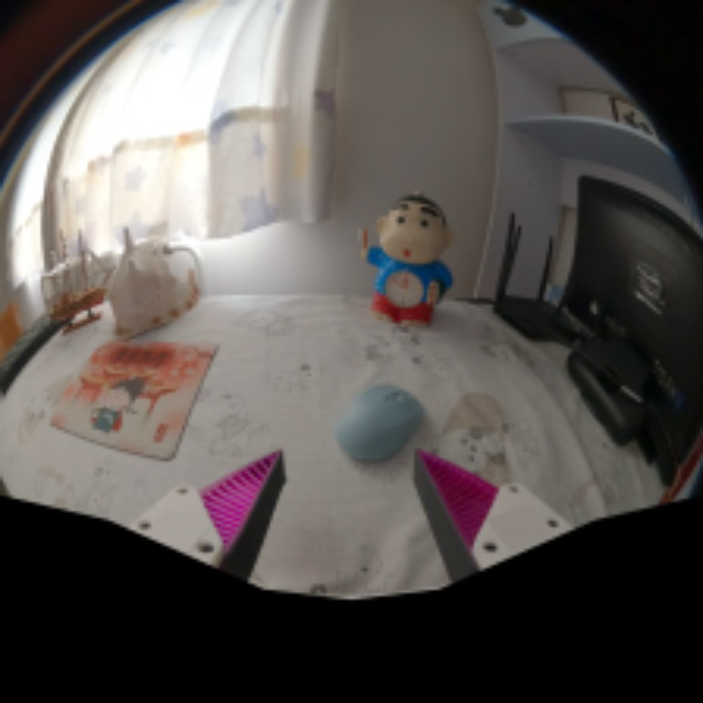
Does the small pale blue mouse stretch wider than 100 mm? Nope
